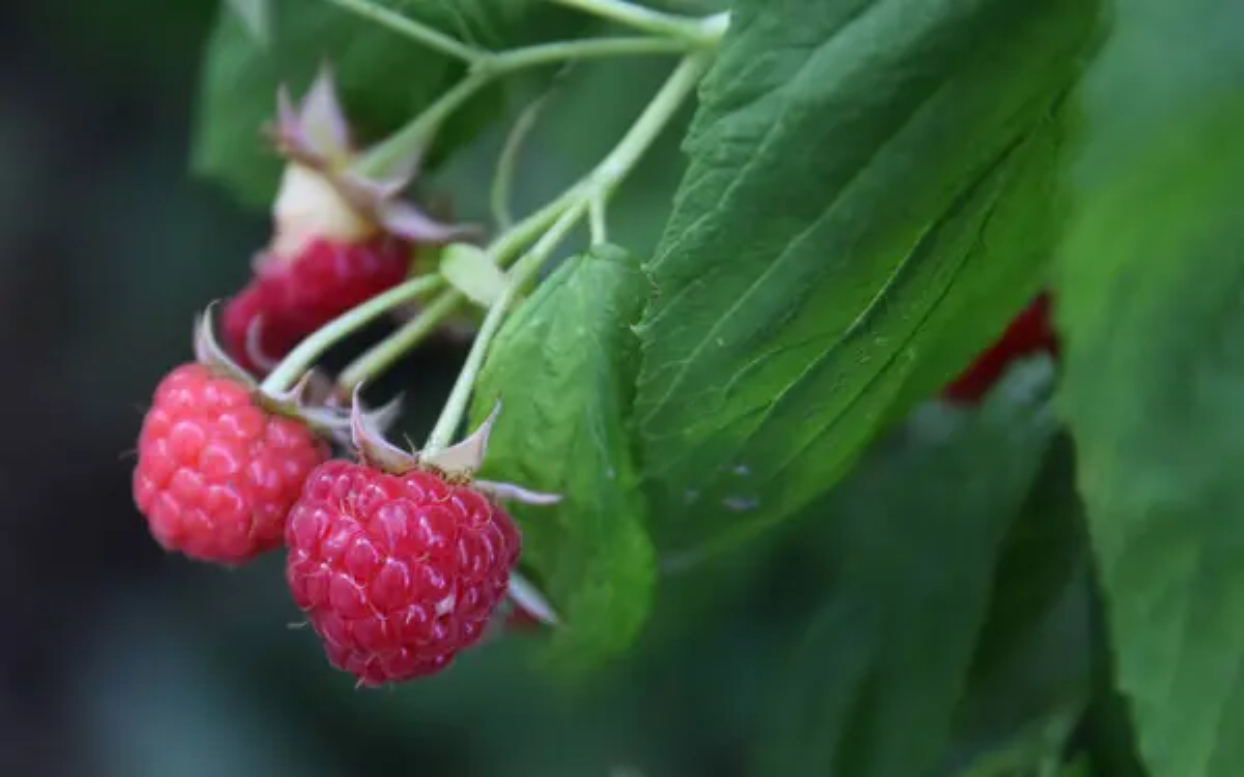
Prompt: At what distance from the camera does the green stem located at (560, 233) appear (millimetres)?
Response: 199

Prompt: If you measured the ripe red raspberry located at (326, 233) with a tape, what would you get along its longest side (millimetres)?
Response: 28

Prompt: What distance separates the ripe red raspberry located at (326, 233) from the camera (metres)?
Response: 0.217

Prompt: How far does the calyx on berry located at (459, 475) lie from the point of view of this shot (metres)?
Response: 0.192

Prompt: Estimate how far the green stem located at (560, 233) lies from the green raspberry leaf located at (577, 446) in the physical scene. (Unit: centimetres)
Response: 1.8

